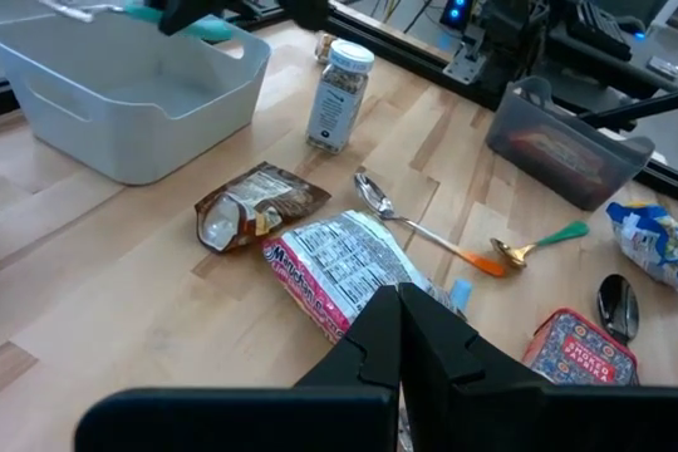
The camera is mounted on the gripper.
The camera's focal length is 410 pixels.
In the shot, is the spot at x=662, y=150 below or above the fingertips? In the shot, the spot at x=662, y=150 is above the fingertips.
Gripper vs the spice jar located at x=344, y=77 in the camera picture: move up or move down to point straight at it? Judging by the wrist camera, the tool tip reaches alignment with the spice jar located at x=344, y=77 by moving up.
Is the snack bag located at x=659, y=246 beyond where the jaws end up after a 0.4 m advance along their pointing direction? no
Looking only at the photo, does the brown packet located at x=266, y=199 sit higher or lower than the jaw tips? The brown packet located at x=266, y=199 is higher in the photo.
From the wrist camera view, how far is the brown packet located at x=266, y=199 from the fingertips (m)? The brown packet located at x=266, y=199 lies roughly 0.260 m from the fingertips.
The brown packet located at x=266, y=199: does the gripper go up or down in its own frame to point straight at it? In the tool frame, the vertical direction toward the brown packet located at x=266, y=199 is down.
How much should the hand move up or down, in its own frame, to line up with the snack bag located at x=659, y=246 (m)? The up/down move of the end effector in its own frame that lines it up with the snack bag located at x=659, y=246 is 0.101 m down.
